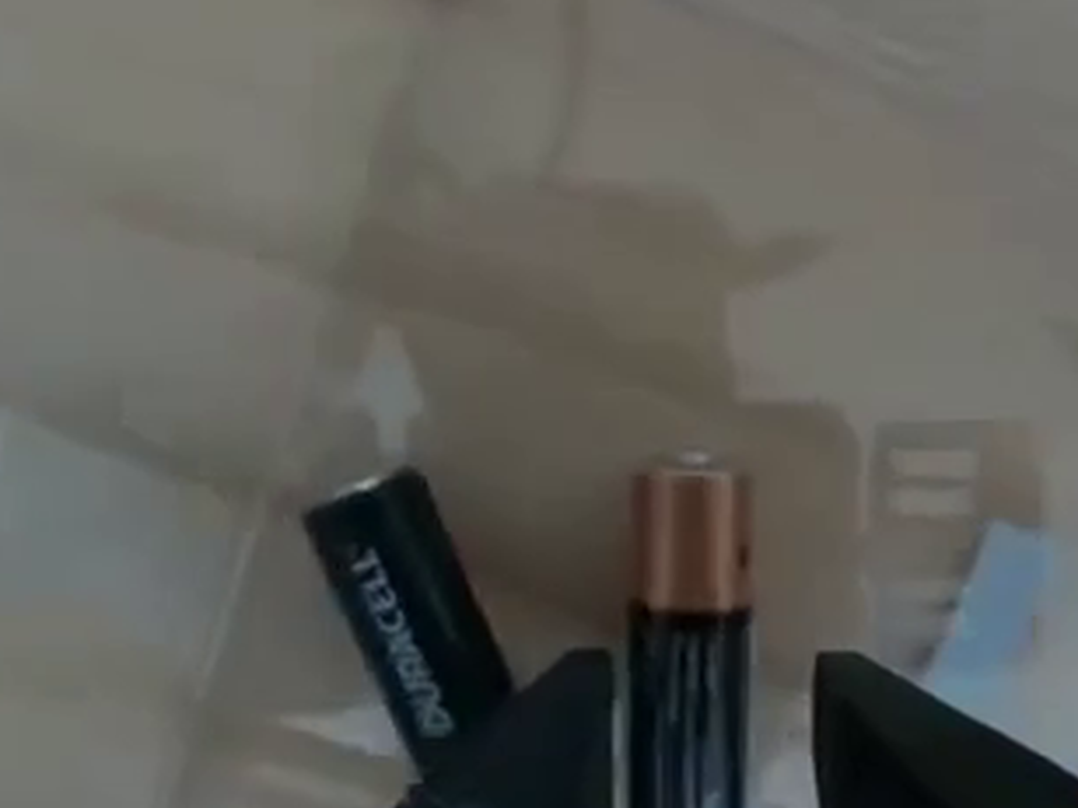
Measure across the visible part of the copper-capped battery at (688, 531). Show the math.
Physical size ~ 1.2 cm
Opposite edges: (635, 531), (747, 531)
Size in pixels = 747 - 635 = 112 px
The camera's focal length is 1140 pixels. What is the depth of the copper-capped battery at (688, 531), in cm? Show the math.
Distance = focal length * physical size / size in pixels = 1140 * 1.2 / 112 = 12.2 cm
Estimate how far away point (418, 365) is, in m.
0.13
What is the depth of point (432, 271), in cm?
13.1
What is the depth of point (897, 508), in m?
0.14
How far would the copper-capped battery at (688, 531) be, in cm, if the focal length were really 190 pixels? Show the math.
Distance = focal length * physical size / size in pixels = 190 * 1.2 / 112 = 2.0 cm
